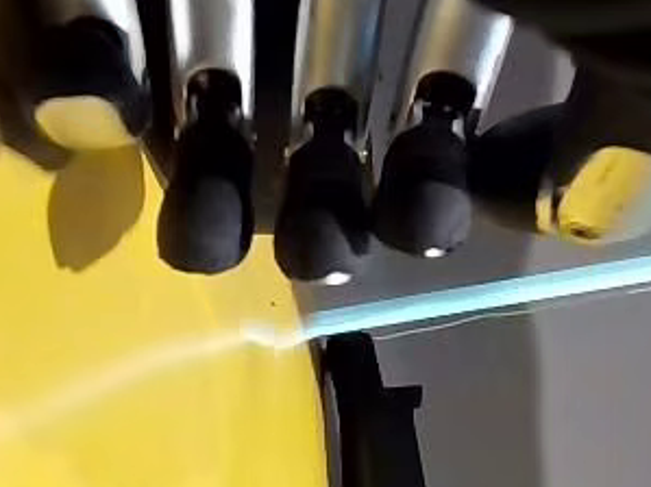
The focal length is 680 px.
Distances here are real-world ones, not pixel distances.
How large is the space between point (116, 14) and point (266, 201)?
1.88 inches

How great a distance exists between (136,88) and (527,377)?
2.951 feet

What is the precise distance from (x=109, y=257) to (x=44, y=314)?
24 millimetres

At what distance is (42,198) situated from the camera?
9.8cm

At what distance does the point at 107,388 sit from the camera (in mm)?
114

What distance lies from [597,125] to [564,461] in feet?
3.118

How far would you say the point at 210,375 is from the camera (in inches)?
6.16

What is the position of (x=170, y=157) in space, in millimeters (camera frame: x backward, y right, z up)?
(-121, -28, 15)

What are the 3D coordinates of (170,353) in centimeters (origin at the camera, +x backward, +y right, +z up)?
(-13.8, -3.3, -2.3)

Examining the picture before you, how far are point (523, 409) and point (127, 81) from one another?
0.921 metres

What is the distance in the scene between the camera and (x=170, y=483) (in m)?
0.137

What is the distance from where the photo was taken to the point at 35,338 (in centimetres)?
9.3

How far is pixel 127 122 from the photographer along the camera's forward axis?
86 millimetres

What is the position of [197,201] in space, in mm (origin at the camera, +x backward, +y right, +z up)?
(-98, -19, 6)

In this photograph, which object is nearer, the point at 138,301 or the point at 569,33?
the point at 569,33

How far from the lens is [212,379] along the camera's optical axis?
154mm

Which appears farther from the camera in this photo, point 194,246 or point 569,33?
point 194,246

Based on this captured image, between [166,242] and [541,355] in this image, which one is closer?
[166,242]

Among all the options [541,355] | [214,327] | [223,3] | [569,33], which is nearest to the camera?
[569,33]

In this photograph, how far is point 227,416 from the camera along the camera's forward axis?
0.163 meters

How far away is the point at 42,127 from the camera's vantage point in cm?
8.5

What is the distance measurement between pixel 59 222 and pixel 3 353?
0.025 meters

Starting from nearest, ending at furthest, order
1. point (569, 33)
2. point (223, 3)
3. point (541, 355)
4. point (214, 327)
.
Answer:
1. point (569, 33)
2. point (223, 3)
3. point (214, 327)
4. point (541, 355)
